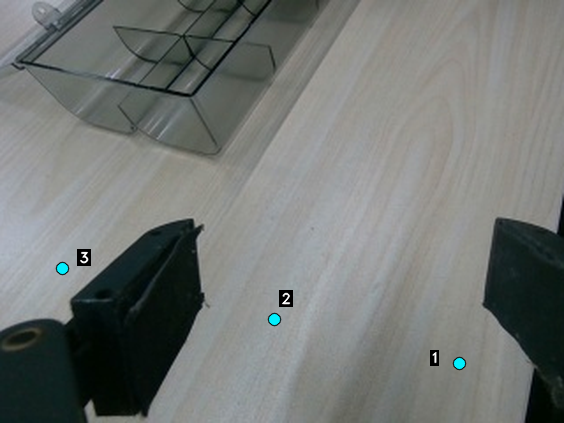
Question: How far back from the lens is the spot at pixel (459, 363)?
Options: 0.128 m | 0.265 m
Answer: 0.128 m

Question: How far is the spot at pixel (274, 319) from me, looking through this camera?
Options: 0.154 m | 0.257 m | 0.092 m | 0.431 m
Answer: 0.154 m

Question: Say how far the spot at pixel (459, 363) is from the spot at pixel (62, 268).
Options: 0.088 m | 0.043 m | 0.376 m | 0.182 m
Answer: 0.182 m

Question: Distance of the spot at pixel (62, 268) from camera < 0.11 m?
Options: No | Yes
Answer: No

